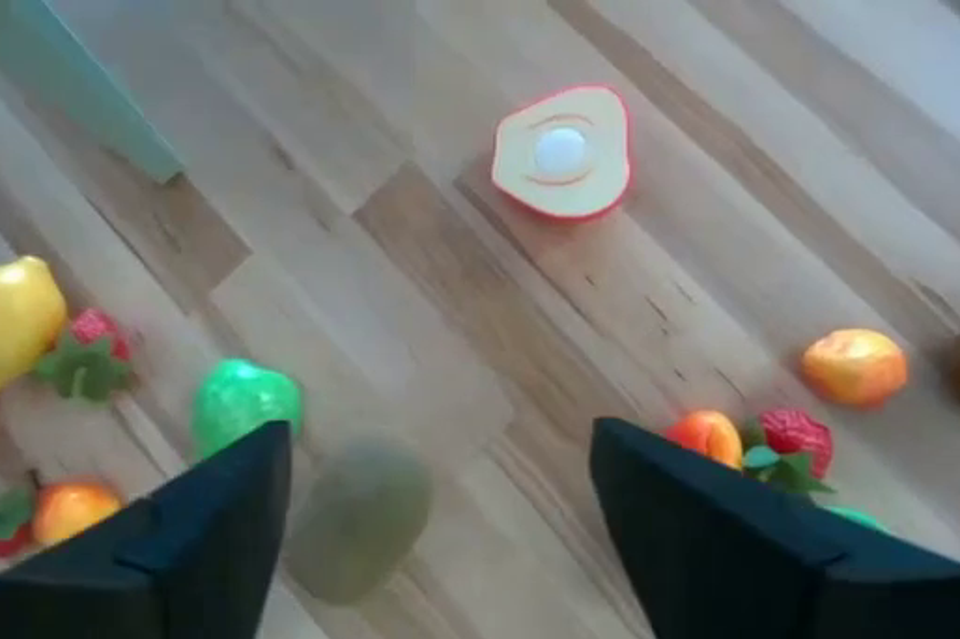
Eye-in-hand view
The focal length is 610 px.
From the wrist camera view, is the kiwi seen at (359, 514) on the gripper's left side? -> Yes.
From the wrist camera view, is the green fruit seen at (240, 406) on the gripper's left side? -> Yes.
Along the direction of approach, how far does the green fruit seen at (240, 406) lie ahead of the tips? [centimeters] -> Looks like 13 centimeters.
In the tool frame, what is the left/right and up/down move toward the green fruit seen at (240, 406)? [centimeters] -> Move the gripper 8 centimeters to the left and 6 centimeters down.
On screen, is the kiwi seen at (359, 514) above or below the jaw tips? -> In the frame, the kiwi seen at (359, 514) is below the jaw tips.
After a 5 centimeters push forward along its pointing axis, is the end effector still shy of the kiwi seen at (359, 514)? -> Yes.
